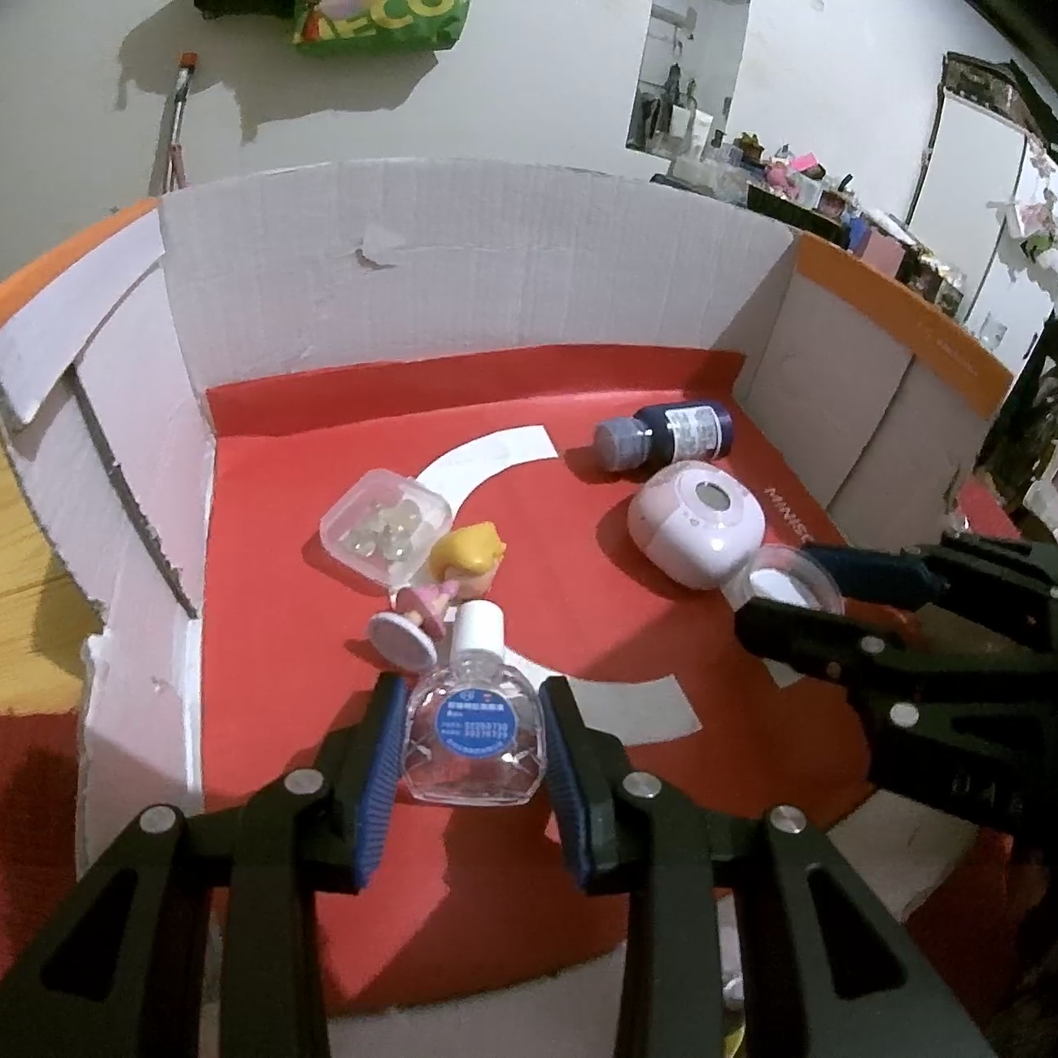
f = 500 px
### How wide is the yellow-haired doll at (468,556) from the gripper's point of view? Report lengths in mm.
around 22 mm

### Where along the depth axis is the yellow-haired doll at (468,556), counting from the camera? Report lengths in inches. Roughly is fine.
around 5 in

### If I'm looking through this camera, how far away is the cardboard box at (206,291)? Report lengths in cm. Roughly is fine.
around 14 cm

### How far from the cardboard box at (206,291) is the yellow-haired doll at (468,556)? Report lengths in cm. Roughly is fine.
around 13 cm

